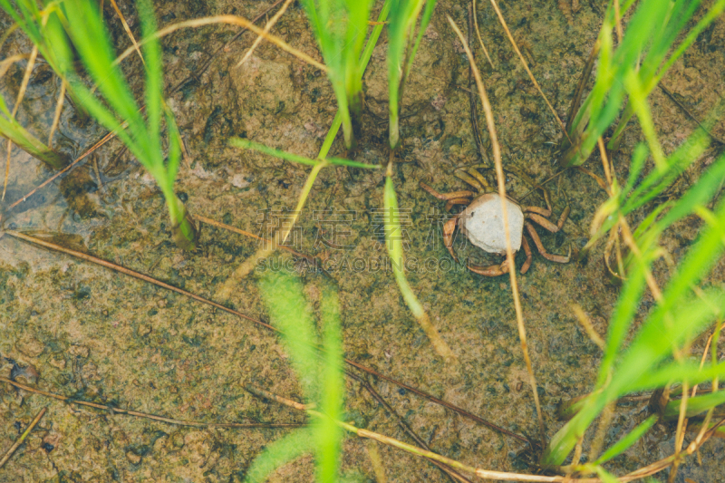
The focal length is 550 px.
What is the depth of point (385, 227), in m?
0.311
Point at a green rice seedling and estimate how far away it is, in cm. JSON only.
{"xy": [401, 264], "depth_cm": 30.8}
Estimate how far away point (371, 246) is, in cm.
31.1
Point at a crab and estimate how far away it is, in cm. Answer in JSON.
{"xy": [493, 226], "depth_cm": 30.3}
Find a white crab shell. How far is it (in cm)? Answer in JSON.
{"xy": [491, 223], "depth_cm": 30.3}
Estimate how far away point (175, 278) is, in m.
0.306
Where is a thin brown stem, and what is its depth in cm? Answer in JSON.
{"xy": [508, 232], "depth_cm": 26.7}
